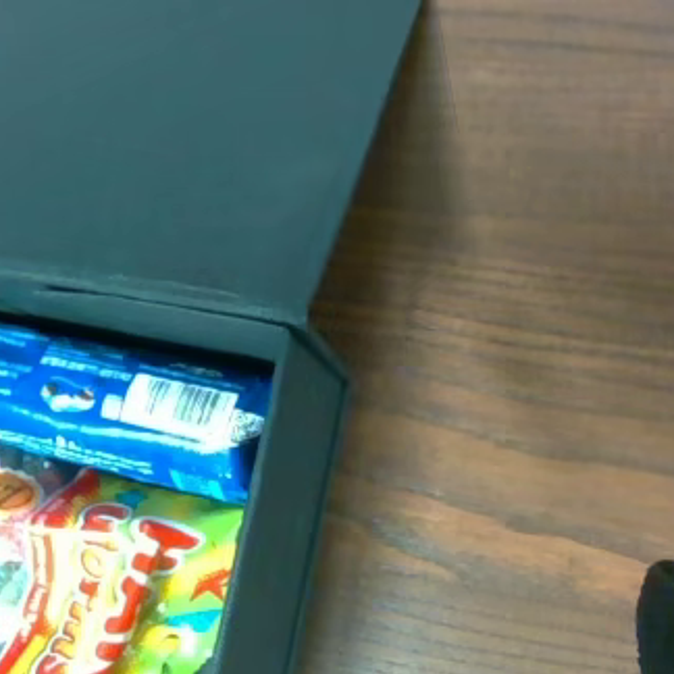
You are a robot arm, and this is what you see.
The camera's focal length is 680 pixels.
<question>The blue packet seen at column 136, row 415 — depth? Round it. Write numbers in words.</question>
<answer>Twenty-one centimetres</answer>
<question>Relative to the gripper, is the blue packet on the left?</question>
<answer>Yes</answer>
